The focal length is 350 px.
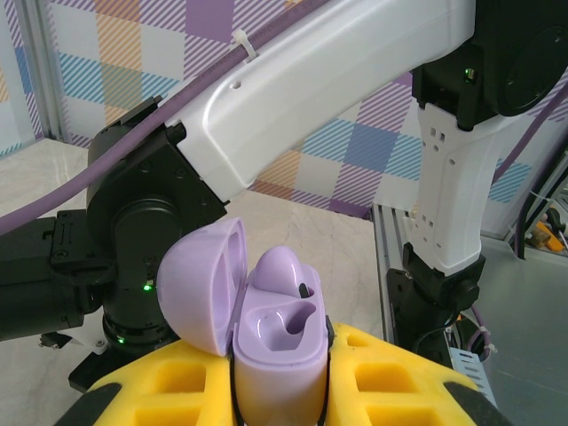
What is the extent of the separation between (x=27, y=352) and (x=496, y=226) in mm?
829

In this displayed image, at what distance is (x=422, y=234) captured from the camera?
38.4cm

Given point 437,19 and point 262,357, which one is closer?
point 262,357

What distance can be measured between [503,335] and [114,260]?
0.548 meters

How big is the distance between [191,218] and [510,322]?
21.75 inches

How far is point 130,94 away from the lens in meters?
0.730

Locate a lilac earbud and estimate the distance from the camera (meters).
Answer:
(282, 271), 0.088 meters

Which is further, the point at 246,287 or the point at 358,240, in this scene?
the point at 358,240

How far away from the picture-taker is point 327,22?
178 mm

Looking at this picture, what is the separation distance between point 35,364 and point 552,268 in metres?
0.847

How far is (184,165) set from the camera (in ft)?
0.579

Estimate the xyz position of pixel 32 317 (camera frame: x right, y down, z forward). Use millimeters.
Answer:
(-142, 59, 198)

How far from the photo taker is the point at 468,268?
0.387m

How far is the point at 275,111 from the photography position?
18.7 centimetres

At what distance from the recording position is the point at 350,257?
596mm

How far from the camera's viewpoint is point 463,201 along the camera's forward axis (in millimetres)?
324

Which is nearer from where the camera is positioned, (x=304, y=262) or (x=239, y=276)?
(x=239, y=276)

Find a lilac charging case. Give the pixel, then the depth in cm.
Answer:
[277, 356], 6.6 cm

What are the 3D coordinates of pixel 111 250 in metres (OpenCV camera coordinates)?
(-0.093, 0.020, 0.193)
